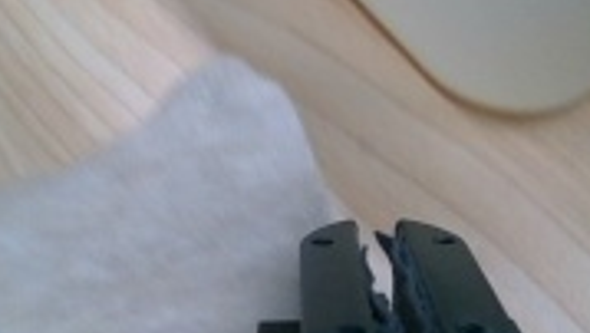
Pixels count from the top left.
Give me the depth of the spot at (519, 215). Round it.
15 cm.
Can you tell me whether the spot at (512, 186) or the spot at (179, 278) is closer to the camera?
The spot at (179, 278).
depth from camera for the sock at pixel (77, 314)
Round it.
10 cm.
Can you tell how far the spot at (37, 67) is from the camera? Round it.
16 cm.
delta depth the spot at (245, 47) vs the spot at (14, 255)? Round it.
7 cm.
Depth of the spot at (248, 169) from the viewer? Round it.
10 cm.
Tell me the distance between the spot at (512, 186) and the spot at (245, 47). Round it.
7 cm.
How far apart, point to point, are the spot at (248, 169) and the sock at pixel (77, 314)? Round it.
3 cm.
